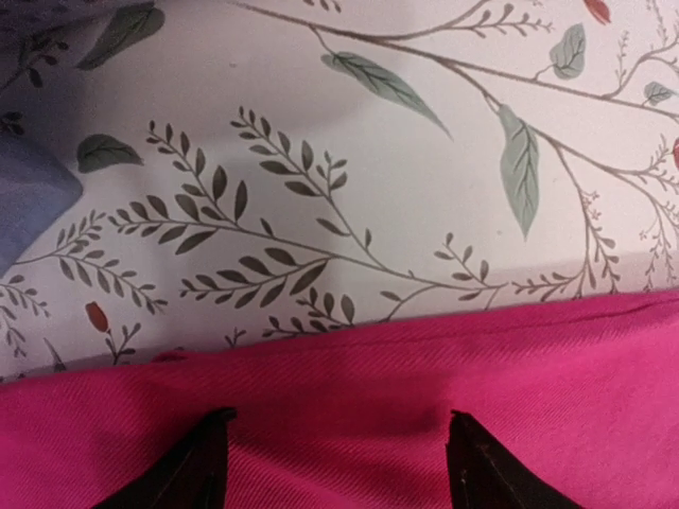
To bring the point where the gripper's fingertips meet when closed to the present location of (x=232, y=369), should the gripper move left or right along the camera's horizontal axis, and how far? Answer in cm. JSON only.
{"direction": "left", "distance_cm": 2.8}

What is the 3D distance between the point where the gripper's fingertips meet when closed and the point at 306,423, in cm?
0.9

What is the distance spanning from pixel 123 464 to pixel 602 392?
0.175m

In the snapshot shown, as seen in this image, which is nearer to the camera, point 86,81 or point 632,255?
point 86,81

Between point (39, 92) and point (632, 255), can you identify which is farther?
point (632, 255)

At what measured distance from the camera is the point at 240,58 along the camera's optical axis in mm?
89

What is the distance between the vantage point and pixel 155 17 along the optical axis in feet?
0.277

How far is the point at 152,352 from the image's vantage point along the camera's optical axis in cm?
9.4

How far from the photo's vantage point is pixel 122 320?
9.2 cm

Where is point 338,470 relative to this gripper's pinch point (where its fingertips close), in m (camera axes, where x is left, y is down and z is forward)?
(0.000, 0.015, 0.003)

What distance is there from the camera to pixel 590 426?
0.107m

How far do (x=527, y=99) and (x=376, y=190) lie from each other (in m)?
0.059

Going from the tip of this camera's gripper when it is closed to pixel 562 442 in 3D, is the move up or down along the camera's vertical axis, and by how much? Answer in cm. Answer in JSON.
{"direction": "down", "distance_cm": 2.2}

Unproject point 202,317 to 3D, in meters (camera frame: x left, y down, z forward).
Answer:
(0.037, 0.019, 0.094)

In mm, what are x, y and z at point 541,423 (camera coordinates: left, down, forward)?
(-73, 62, 104)

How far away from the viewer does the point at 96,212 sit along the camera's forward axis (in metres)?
0.089

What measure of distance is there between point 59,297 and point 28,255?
1.9cm

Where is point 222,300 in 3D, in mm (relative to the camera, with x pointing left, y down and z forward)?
(31, 14, 95)

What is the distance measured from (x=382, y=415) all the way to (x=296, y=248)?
0.054 m

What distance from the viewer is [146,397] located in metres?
0.089

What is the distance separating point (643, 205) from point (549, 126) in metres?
0.056

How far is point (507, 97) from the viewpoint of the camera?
0.097 m

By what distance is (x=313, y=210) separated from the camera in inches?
3.73

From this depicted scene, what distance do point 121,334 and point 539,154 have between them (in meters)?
0.139
